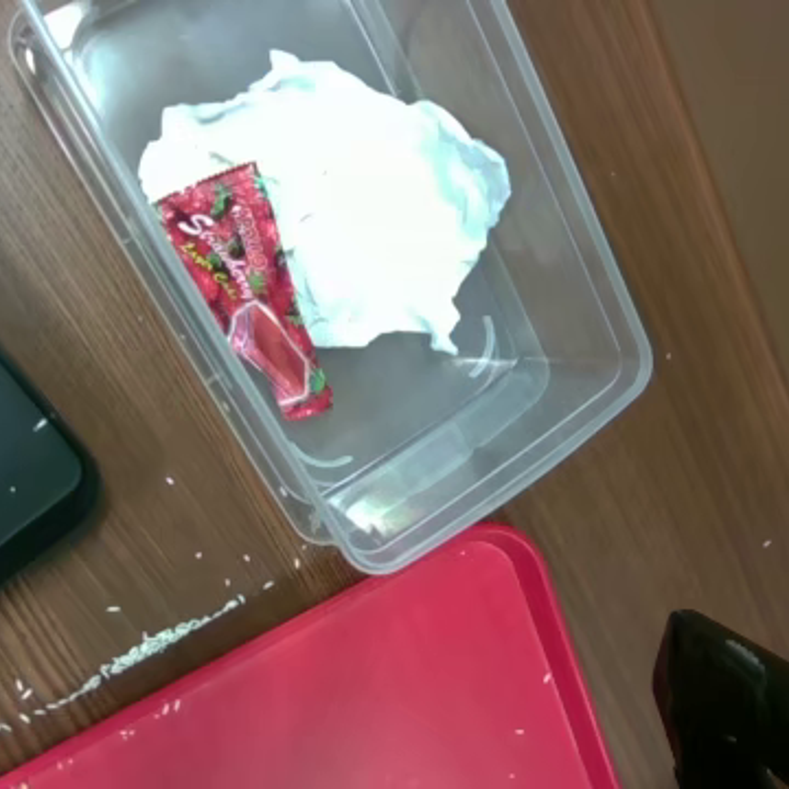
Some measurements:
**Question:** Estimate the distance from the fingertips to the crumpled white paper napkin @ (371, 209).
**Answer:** Approx. 32.8 cm

